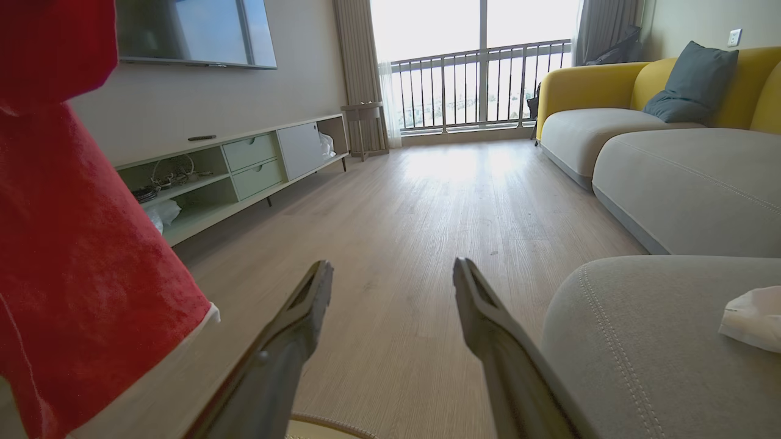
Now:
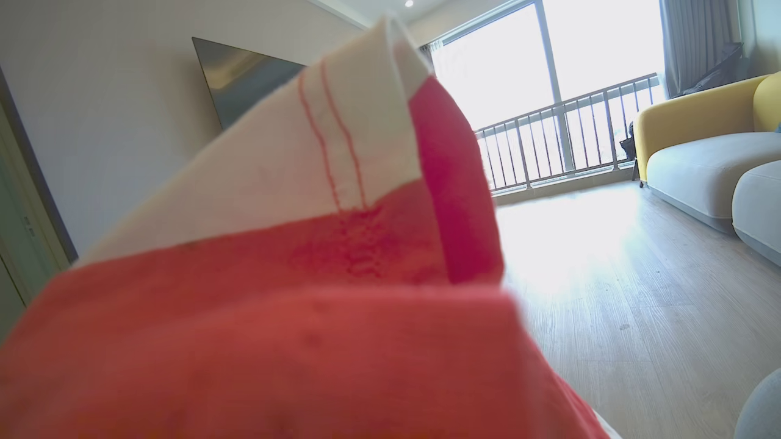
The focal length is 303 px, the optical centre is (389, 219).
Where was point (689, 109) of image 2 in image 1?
[586, 79]
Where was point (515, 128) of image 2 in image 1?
[440, 67]
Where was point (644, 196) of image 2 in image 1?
[536, 154]
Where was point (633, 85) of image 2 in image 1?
[549, 47]
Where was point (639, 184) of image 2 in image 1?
[535, 143]
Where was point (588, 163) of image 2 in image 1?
[498, 117]
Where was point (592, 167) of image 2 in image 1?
[501, 121]
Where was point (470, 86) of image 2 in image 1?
[404, 14]
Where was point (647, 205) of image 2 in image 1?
[535, 161]
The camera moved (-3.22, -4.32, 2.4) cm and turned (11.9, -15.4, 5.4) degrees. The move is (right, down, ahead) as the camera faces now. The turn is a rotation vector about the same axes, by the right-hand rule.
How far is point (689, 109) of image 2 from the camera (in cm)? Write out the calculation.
Same point in image 1: (586, 79)
Lens distortion: too large to triangulate
Depth ≈ 191.0 cm
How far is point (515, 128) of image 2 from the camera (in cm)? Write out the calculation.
Same point in image 1: (440, 67)
Lens distortion: small
Corrected for the turn = (440, 67) rotated by (-11.9, 15.4, -5.4) degrees = (510, 123)
Parallax in x = 510 - 515 = -5 px, too small to triangulate
Depth ≈ 342.4 cm
